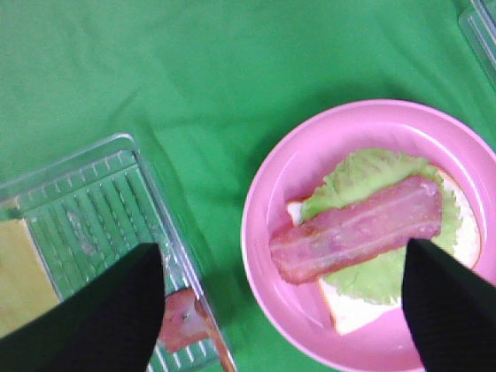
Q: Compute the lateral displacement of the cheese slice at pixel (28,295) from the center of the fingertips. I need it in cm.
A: left: 19 cm
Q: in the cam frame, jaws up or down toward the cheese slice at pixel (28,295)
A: down
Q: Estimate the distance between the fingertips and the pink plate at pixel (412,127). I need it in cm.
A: 25 cm
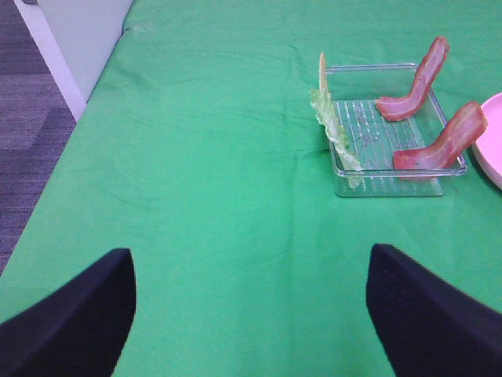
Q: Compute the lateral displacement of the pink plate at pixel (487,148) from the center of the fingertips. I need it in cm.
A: right: 28 cm
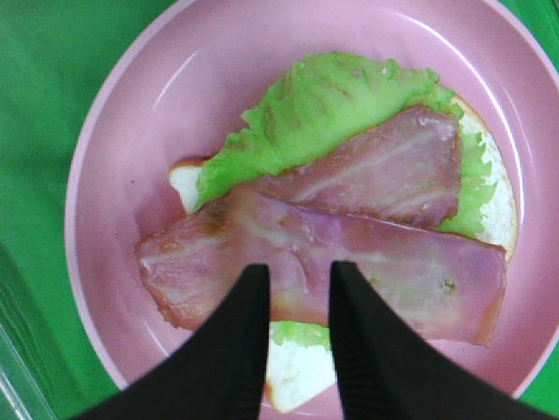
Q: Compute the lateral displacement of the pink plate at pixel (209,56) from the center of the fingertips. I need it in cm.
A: left: 3 cm
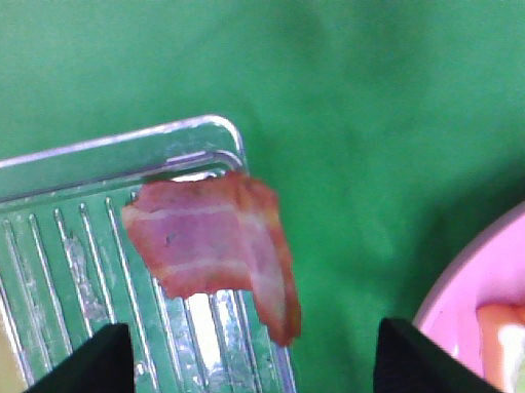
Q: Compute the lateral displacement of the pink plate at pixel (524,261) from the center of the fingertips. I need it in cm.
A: right: 11 cm
